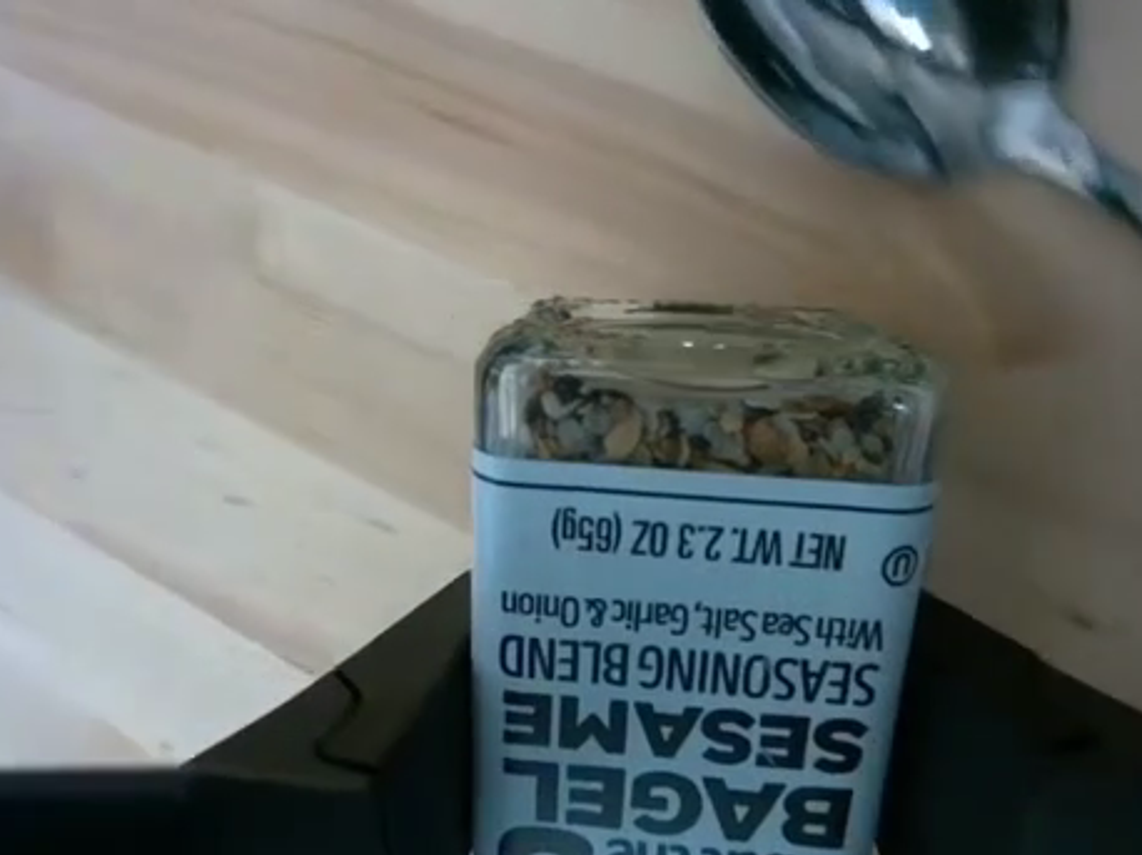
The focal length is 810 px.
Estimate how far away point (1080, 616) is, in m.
0.11
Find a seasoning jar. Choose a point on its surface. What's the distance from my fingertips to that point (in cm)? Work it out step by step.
Where the fingertips would meet: pixel (655, 597), depth ≈ 11.0 cm
Seasoning jar: pixel (704, 447), depth ≈ 6.8 cm
Ahead = object depth - fingertip depth = 6.8 - 11.0 = -4.2 cm
Right of the fingertips ≈ 0.0 cm
Down from the fingertips ≈ -2.0 cm
Straight-line distance = √(ahead² + right² + down²) = √((-4.2)² + 0.0² + (-2.0)²) = 4.7 cm
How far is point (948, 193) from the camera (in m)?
0.11
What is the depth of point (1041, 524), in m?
0.11
